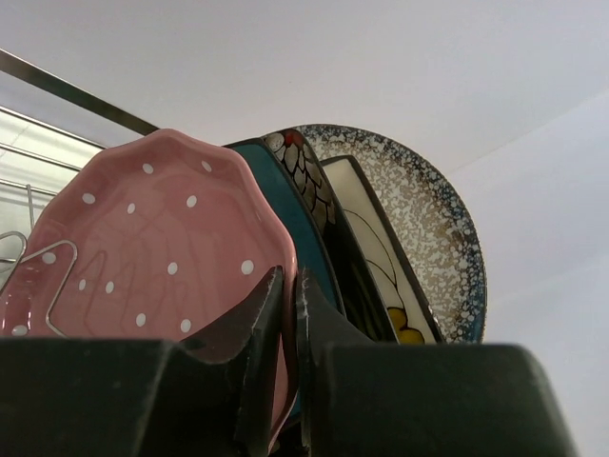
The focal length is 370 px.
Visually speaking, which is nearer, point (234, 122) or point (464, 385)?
point (464, 385)

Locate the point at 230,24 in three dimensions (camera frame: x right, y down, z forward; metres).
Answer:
(-0.063, -0.178, 0.314)

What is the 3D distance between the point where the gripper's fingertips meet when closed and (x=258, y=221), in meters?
0.031

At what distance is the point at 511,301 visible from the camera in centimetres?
61.6

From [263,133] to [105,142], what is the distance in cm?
17.3

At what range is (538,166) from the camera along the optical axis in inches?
24.95

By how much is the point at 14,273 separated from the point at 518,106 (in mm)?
637

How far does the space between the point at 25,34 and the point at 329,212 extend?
268 mm

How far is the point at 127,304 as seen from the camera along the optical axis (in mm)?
197

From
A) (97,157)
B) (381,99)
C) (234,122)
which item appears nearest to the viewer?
(97,157)

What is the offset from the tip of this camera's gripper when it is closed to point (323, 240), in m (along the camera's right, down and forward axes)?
(0.017, -0.013, 0.079)

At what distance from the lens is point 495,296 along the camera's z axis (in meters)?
0.629

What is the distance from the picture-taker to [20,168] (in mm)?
297

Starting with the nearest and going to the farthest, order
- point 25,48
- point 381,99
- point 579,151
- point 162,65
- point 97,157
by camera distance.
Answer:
1. point 97,157
2. point 25,48
3. point 162,65
4. point 381,99
5. point 579,151

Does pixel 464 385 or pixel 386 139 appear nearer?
pixel 464 385

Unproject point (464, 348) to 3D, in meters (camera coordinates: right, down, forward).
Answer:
(0.015, 0.011, 0.034)

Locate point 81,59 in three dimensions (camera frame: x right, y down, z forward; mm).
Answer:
(-185, -145, 306)

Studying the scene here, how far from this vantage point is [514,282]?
62.0cm

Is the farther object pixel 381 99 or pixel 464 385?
pixel 381 99

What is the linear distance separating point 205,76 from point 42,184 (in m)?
0.171

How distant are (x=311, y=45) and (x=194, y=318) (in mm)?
291

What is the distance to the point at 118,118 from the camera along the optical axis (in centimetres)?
26.3

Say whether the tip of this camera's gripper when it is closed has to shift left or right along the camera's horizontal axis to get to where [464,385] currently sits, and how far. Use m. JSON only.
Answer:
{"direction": "right", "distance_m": 0.020}

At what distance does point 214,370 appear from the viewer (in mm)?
44

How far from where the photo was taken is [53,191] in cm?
30.7

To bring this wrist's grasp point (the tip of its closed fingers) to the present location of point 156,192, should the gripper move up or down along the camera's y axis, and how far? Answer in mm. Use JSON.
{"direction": "up", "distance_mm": 39}

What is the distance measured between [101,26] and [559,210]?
26.47 inches
